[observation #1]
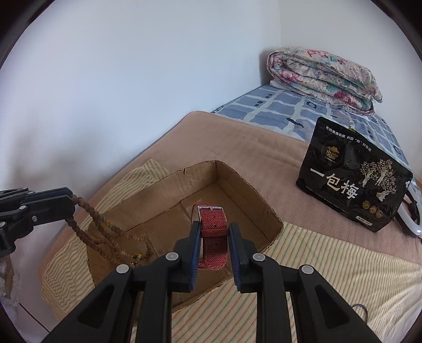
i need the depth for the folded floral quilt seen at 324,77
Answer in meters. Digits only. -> 0.595
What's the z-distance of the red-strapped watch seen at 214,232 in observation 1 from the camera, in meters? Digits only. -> 0.110
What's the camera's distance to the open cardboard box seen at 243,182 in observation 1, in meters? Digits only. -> 0.238
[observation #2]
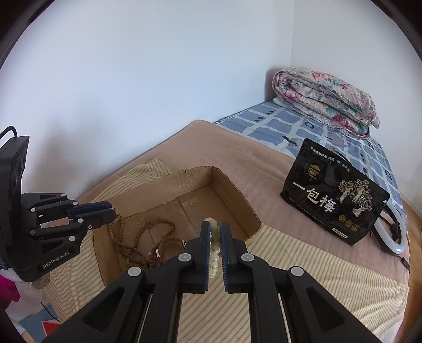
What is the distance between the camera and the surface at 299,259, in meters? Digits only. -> 0.248
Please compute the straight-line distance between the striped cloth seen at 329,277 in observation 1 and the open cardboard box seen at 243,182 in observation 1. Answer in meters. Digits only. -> 0.215
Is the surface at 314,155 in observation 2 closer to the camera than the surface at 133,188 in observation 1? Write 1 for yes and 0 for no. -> 1
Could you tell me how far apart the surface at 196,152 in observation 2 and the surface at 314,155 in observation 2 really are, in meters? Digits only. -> 0.316
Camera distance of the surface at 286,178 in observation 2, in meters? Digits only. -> 0.324
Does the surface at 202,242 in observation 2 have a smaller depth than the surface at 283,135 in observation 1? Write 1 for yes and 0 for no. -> 1
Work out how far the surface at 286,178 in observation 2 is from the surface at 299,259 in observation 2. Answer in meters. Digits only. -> 0.170
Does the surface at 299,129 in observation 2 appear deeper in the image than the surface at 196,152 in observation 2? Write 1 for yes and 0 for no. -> 1
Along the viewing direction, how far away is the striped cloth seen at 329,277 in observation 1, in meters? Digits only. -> 0.173
